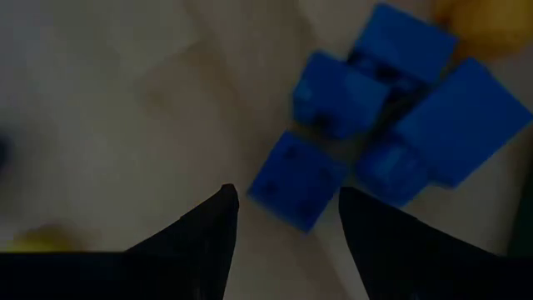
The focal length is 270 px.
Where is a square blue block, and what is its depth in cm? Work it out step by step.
Position in the image: (470, 116)
Endpoints: (422, 160), (502, 86)
Span in pixels = √((502 - 422)² + (160 - 86)²) = 109 px
Physical span ≈ 3.6 cm
Distance from the camera = focal length × physical span / span in pixels = 270 × 3.6 / 109 = 8.9 cm
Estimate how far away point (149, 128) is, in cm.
13.6
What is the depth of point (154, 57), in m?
0.135
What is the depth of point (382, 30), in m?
0.095
